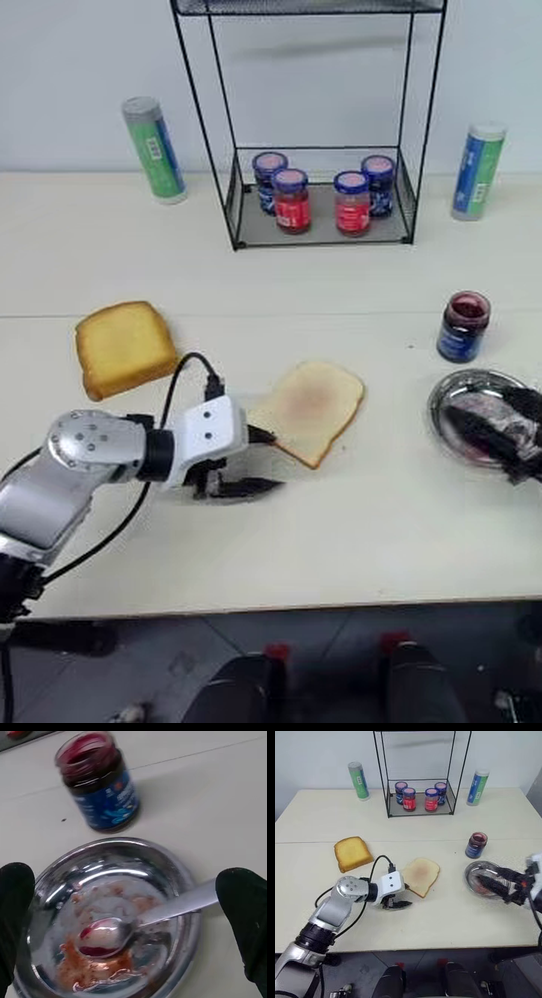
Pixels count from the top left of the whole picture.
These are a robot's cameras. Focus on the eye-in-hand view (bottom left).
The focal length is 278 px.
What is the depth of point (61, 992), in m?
0.19
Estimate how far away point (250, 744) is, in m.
0.28
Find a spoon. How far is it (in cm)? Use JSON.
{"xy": [118, 931], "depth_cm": 20.6}
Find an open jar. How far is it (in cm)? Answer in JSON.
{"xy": [98, 781], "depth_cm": 23.1}
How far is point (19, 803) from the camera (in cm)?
38.3
